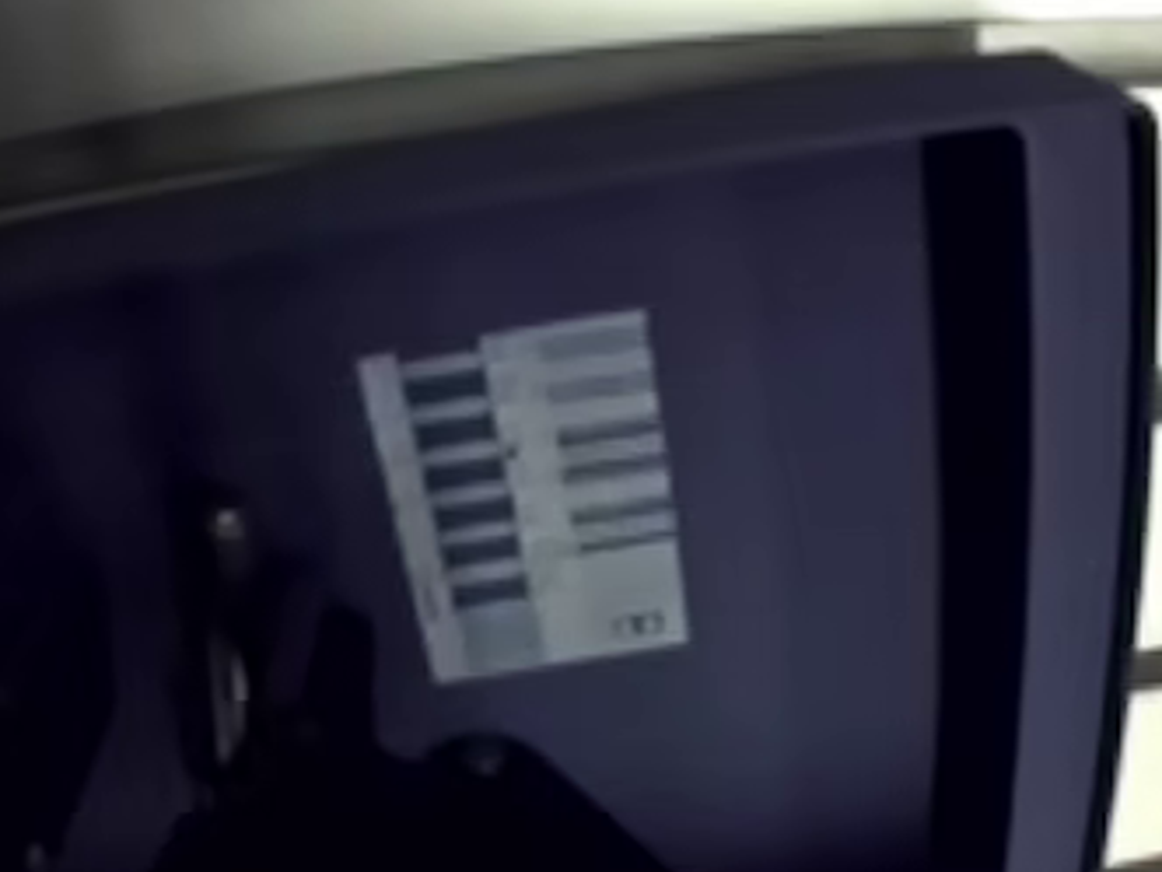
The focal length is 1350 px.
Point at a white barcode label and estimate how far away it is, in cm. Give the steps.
Location: (509, 418)
Endpoints: (398, 520), (670, 474)
Size in the image = sqrt((670 - 398)**2 + (520 - 474)**2) = 276 px
True size ~ 3.6 cm
Depth = focal length * true size / size in the image = 1350 * 3.6 / 276 = 17.6 cm
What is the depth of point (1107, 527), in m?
0.15
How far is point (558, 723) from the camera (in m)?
0.19
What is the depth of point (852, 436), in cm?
16.8
